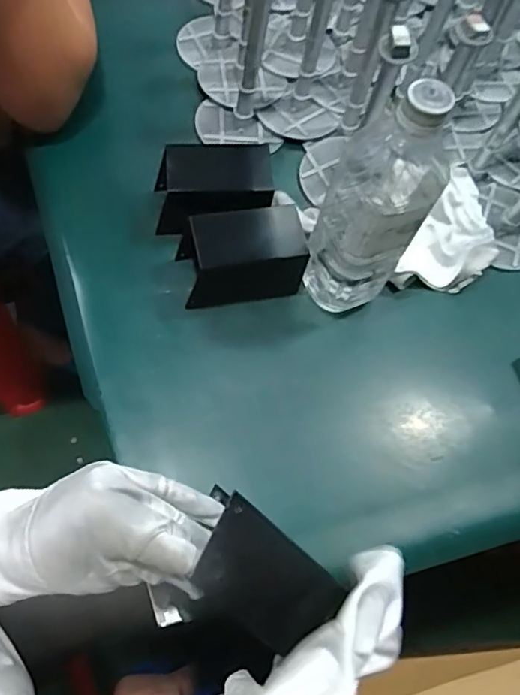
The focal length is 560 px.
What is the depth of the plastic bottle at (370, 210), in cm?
43.1
